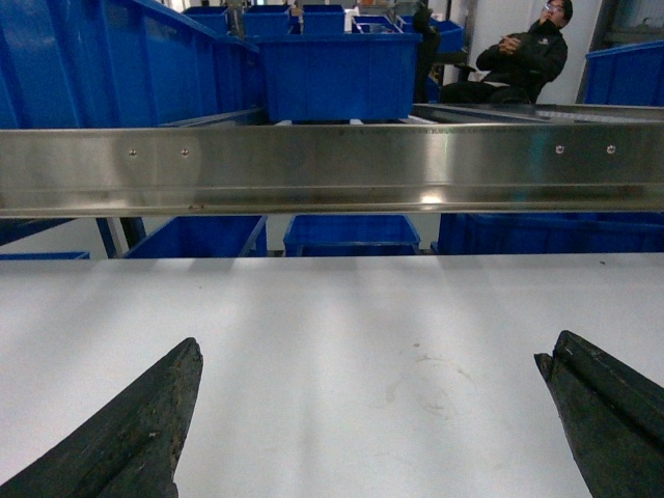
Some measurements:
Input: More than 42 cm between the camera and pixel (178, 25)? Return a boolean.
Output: true
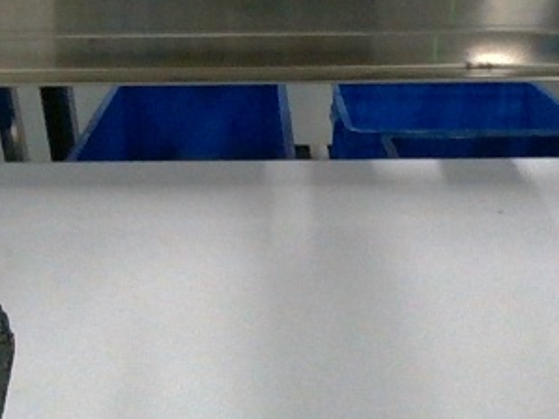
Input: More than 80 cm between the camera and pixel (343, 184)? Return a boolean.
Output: false
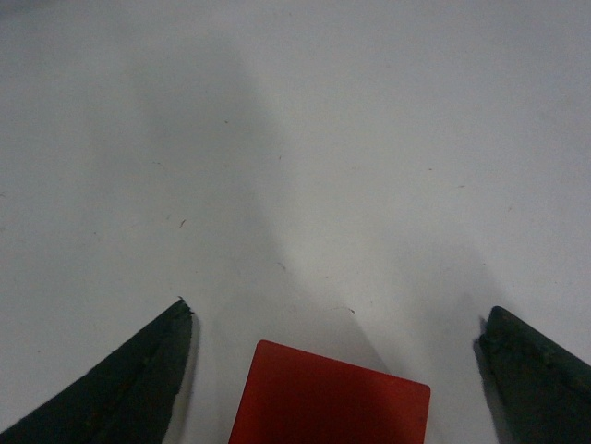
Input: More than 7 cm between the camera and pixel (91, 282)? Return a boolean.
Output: true
